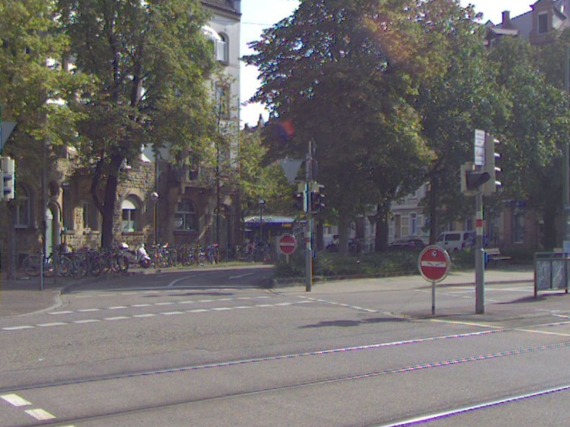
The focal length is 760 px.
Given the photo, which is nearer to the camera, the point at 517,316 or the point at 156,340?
the point at 156,340

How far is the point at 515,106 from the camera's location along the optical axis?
113ft

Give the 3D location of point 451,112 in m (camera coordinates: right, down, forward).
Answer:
(7.03, -4.15, 34.04)

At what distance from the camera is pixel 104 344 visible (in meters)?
9.51

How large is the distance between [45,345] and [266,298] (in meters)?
8.18

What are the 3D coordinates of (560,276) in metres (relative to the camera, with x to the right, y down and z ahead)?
(6.66, 1.49, 19.79)

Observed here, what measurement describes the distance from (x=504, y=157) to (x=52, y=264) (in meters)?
21.1

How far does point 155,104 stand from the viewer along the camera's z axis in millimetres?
33374

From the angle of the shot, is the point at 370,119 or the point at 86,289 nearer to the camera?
the point at 86,289

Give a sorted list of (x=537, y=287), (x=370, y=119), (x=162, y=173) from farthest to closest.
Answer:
(x=162, y=173)
(x=370, y=119)
(x=537, y=287)

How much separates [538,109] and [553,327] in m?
23.7

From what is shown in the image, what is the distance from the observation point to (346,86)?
88.6ft

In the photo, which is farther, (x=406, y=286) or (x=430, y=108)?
(x=430, y=108)

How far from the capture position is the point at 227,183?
165ft

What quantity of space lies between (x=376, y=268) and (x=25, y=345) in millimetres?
19136

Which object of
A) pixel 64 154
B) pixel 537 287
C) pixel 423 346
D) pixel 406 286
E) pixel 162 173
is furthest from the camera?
pixel 162 173

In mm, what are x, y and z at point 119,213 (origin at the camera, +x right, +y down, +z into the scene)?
(-10242, 7, 45758)

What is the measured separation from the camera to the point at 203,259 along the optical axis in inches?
1584

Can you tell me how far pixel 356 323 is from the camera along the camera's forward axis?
486 inches

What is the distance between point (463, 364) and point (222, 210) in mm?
42055

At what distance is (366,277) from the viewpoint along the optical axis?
25.4 m

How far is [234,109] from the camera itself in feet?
167

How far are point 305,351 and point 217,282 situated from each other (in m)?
13.7
